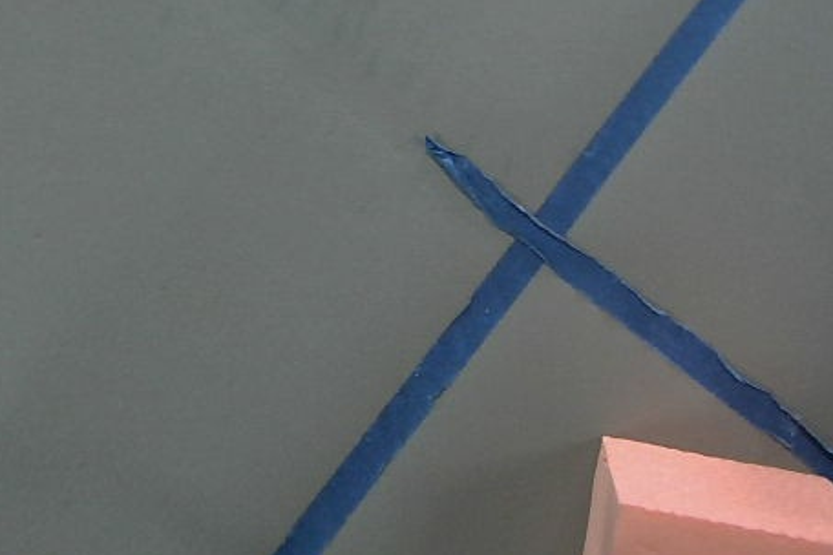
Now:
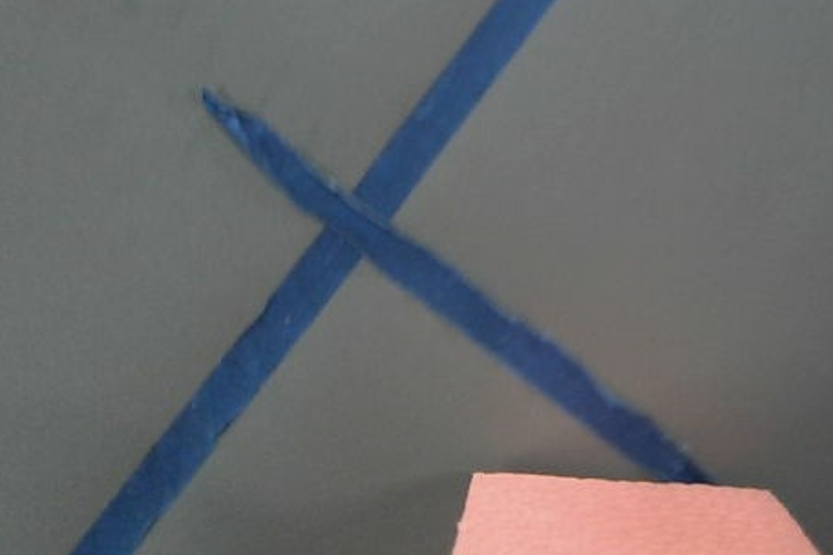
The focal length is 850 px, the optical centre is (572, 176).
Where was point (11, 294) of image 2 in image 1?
[283, 288]
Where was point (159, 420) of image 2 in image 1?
[391, 386]
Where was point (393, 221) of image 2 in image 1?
[567, 236]
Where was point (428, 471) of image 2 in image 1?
[594, 431]
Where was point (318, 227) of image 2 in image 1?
[510, 240]
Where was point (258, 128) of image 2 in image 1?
[466, 165]
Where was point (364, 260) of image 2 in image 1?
[545, 265]
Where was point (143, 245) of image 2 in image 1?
[380, 252]
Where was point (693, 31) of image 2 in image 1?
[798, 91]
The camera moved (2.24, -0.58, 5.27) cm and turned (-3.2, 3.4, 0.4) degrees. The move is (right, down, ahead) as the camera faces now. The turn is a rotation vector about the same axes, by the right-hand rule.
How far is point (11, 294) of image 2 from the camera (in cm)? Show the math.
Same point in image 1: (283, 288)
Lens distortion: small
Corrected for the turn = (283, 288) rotated by (3.2, -3.4, -0.4) degrees = (228, 244)
Disparity in x = 228 − 11 = 217 px
Pixels from centre = 228 − 572 = -344 px
Depth = (focal length × move right − pixels from centre × move ahead) ÷ disparity = (850 × 2.24 − (-344) × 5.27) ÷ 217 = (1904 − (-1812.88)) ÷ 217 = 3716.88 ÷ 217 = 17.1 cm
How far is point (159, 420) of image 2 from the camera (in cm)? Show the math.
Same point in image 1: (391, 386)
Lens distortion: small
Corrected for the turn = (391, 386) rotated by (3.2, -3.4, -0.4) degrees = (341, 340)
Disparity in x = 341 − 159 = 182 px
Pixels from centre = 341 − 572 = -231 px
Depth = (focal length × move right − pixels from centre × move ahead) ÷ disparity = (850 × 2.24 − (-231) × 5.27) ÷ 182 = (1904 − (-1217.37)) ÷ 182 = 3121.37 ÷ 182 = 17.2 cm
